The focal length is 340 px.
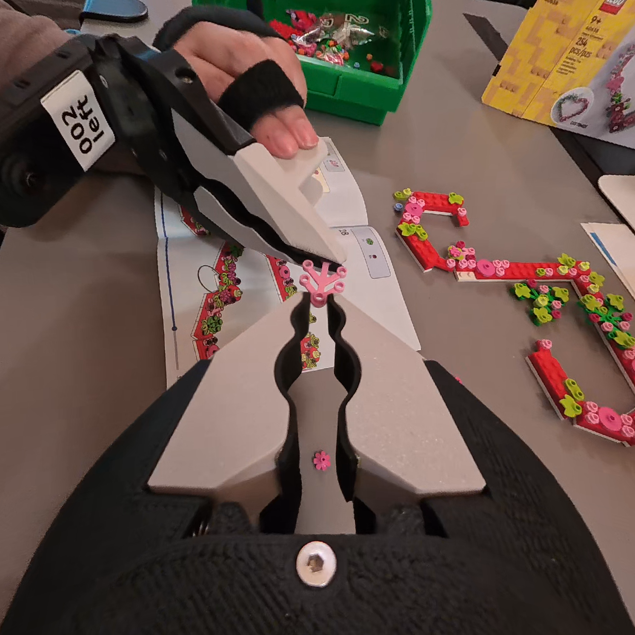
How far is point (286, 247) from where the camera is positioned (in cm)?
16.9

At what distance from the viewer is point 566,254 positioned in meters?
0.329

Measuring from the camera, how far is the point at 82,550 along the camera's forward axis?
55 mm

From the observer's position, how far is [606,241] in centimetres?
35.0

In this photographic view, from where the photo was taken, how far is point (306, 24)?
46.9 cm

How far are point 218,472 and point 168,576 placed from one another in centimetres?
2.0

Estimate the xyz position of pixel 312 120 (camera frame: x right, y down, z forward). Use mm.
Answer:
(-6, -213, 376)

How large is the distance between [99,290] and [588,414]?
336 mm

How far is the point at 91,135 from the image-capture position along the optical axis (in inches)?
7.57

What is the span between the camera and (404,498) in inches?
2.50

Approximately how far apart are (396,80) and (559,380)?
1.017ft

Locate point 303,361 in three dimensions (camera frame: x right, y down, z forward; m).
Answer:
(-0.009, 0.029, 0.226)

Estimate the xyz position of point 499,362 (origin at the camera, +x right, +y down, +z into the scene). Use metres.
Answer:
(0.134, 0.034, 0.252)

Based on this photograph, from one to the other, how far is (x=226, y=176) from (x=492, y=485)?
156 mm

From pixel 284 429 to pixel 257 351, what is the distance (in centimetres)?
3.0

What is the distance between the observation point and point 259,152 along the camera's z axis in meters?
0.151

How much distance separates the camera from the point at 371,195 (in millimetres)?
328

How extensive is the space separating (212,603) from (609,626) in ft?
0.178
